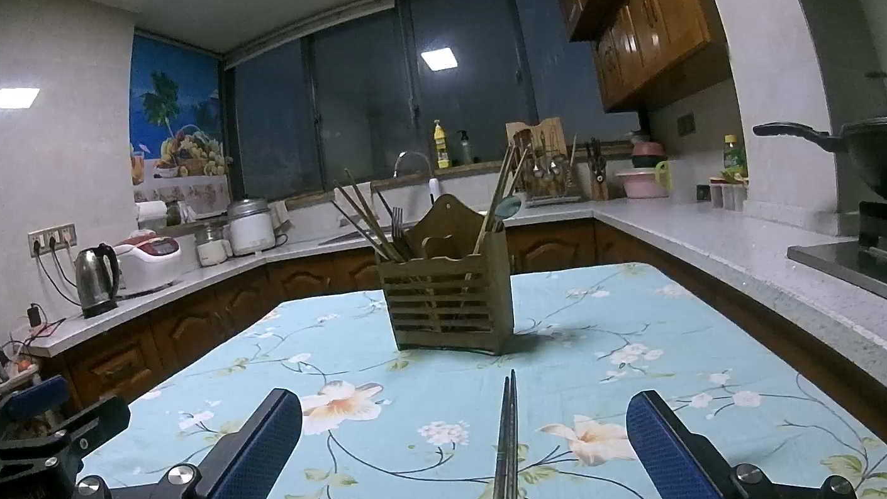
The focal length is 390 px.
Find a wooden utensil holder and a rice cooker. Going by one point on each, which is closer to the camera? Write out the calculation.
Wooden utensil holder: at (442, 302), depth ≈ 44.9 cm
Rice cooker: at (250, 223), depth ≈ 183.7 cm
Depths: 44.9 < 183.7
Answer: wooden utensil holder
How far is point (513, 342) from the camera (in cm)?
45.8
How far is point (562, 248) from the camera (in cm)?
143.0
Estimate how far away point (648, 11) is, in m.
0.947
